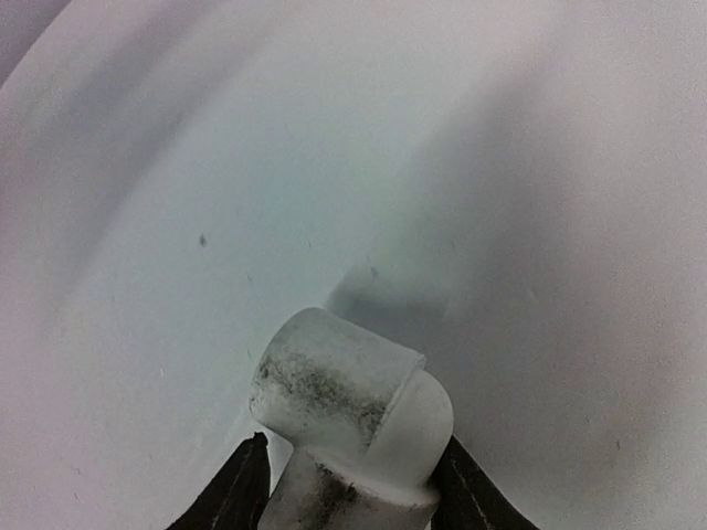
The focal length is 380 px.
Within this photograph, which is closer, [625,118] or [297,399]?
[297,399]

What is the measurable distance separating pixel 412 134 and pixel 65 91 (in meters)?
0.233

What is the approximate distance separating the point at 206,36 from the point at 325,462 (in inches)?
7.66

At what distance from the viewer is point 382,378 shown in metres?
0.077

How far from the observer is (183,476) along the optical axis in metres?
0.112

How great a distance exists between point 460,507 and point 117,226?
160mm

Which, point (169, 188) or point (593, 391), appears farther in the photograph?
point (169, 188)

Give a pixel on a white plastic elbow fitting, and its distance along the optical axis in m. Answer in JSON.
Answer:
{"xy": [354, 425], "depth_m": 0.074}

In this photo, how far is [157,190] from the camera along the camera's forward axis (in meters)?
0.143

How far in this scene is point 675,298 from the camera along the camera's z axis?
0.090 meters

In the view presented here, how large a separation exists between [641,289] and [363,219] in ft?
0.305

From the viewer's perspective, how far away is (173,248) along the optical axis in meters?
0.134

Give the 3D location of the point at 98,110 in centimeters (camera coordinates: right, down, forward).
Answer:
(-13.8, -8.7, 17.0)

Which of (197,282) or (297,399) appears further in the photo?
(197,282)

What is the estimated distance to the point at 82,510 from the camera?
0.117 metres

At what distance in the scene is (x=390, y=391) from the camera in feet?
0.249

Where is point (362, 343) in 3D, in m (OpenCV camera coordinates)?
(0.004, 0.017, 0.082)

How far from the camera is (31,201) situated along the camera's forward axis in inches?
6.65
